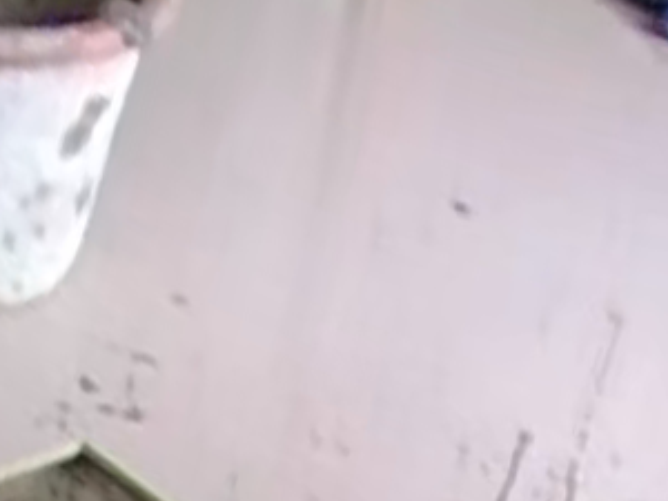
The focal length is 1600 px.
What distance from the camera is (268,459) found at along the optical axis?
0.809 meters

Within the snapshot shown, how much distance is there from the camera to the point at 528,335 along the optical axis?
128.0 centimetres

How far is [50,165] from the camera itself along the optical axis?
86.6 cm

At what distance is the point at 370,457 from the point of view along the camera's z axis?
0.824m

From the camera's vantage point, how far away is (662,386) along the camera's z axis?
125.8 centimetres

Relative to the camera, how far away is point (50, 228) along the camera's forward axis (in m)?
0.905

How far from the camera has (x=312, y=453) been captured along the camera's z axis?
82.6cm

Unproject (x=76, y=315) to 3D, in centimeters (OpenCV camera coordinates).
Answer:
(-15.3, 3.8, 94.5)

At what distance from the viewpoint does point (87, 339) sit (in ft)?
2.996

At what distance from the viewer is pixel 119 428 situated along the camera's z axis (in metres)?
0.826

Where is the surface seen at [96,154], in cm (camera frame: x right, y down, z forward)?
(-13.5, -5.5, 90.6)

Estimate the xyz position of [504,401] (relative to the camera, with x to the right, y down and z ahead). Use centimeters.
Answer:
(14.1, 12.6, 134.6)
